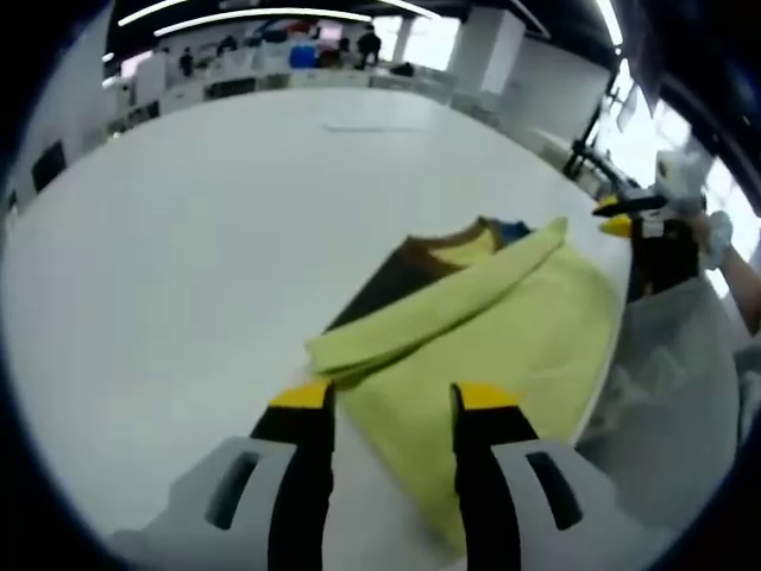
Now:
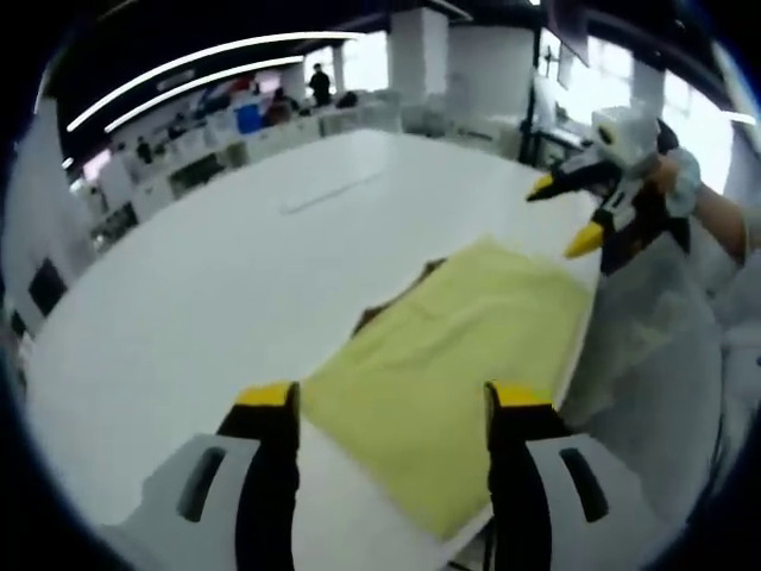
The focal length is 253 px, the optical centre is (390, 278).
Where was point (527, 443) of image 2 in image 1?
on the gripper
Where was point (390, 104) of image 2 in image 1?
[444, 86]
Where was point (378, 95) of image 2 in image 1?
[435, 75]
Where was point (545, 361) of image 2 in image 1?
[582, 360]
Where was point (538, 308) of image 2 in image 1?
[578, 305]
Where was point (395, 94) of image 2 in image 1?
[452, 79]
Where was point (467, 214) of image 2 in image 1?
[517, 195]
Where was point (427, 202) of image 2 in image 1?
[478, 170]
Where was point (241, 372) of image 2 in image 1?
[224, 272]
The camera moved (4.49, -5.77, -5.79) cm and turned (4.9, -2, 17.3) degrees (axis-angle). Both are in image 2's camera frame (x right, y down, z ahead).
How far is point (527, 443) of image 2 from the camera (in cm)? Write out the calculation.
In image 1: it moves with the camera, so can't triangulate
Estimated depth ≈ 5.8 cm
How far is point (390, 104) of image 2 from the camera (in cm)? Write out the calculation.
In image 1: (444, 86)
Lens distortion: too large to triangulate
Estimated depth ≈ 233.2 cm
